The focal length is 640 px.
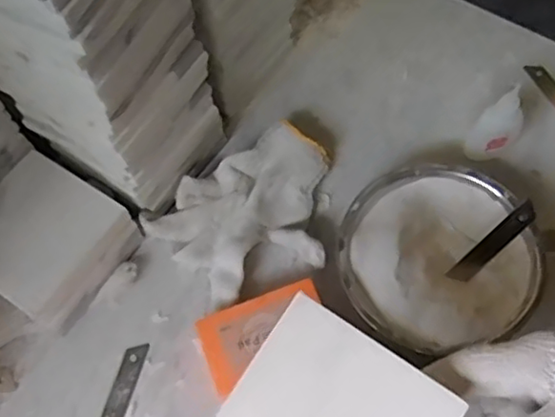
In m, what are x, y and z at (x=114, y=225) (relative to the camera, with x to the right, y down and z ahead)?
(-0.124, 0.013, 0.489)

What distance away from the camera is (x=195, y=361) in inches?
19.26

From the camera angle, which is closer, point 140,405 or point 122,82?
point 122,82

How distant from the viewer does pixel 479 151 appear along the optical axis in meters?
0.54

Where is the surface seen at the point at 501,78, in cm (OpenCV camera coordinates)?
(20.5, -11.9, 57.5)

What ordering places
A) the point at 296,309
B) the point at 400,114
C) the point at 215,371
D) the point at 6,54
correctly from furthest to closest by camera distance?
the point at 400,114 → the point at 215,371 → the point at 6,54 → the point at 296,309

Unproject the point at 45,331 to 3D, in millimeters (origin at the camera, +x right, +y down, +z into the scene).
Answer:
(-185, 98, 515)

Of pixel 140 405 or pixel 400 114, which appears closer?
pixel 140 405

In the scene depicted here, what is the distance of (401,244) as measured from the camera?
19.02 inches

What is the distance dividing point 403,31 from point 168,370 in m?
0.38

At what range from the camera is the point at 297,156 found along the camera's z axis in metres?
0.54

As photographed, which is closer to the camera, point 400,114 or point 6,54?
point 6,54

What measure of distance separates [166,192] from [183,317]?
0.10 meters

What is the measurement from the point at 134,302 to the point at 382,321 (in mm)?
198

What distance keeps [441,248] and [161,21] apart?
270 millimetres

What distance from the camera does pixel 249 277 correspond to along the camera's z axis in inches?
20.85

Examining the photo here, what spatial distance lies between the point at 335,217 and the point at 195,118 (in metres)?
0.14

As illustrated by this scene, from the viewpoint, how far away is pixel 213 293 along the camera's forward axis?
0.51m

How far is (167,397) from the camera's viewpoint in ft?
1.58

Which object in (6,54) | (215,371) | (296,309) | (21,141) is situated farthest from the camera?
(21,141)

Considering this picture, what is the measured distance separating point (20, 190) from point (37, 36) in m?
0.19

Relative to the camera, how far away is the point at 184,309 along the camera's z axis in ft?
1.68

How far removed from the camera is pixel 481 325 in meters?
0.45
